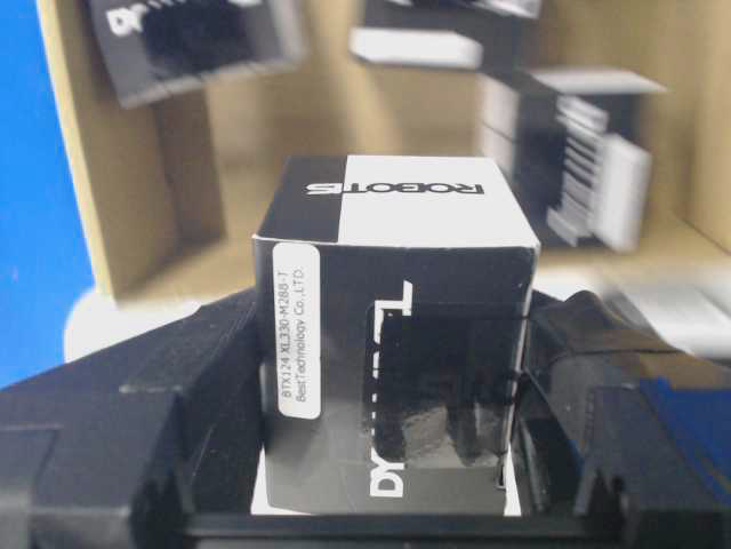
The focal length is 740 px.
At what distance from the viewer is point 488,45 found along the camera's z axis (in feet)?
0.893

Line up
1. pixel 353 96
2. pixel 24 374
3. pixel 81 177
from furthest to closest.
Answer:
1. pixel 24 374
2. pixel 353 96
3. pixel 81 177

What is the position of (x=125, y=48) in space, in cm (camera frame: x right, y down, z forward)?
(-8.1, -8.1, 25.3)

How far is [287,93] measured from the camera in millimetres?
307

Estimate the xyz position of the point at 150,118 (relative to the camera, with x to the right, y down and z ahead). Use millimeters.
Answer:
(-88, -70, 311)

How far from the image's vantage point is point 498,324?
121 mm

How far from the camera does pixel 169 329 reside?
0.383 feet

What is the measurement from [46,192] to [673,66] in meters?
0.271

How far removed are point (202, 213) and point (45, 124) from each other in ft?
0.252

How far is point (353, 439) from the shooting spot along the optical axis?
0.130 m

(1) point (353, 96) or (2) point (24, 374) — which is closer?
(1) point (353, 96)

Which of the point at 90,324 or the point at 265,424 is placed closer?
the point at 265,424

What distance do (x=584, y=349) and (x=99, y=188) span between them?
8.34 inches

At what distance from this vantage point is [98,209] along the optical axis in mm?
267

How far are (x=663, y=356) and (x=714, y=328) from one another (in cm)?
18.0

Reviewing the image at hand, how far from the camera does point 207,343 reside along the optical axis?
0.361ft

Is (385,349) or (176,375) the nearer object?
(176,375)

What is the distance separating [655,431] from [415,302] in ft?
0.154

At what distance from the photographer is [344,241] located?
0.115 metres

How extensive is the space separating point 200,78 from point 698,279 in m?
0.198

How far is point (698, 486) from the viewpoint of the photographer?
0.077 metres

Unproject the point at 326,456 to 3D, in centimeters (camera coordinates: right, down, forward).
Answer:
(-0.6, 3.0, 13.2)

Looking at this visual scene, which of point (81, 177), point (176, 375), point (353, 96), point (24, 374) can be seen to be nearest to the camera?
point (176, 375)
